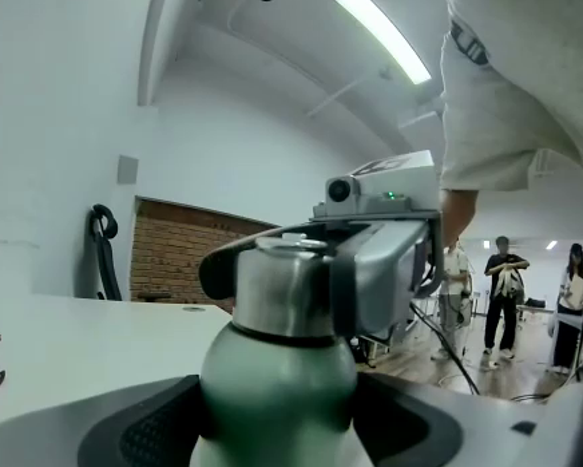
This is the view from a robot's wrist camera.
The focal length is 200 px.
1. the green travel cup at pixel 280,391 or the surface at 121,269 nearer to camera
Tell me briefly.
the green travel cup at pixel 280,391
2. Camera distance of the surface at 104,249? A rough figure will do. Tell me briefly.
It's about 75 cm away.
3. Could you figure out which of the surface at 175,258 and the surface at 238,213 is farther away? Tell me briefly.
The surface at 238,213 is further.
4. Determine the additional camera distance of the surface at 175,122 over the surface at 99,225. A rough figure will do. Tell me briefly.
Approximately 84 cm.
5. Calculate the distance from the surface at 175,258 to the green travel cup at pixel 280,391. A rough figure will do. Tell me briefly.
Approximately 198 cm.
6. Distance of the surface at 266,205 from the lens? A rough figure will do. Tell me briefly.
Approximately 223 cm.
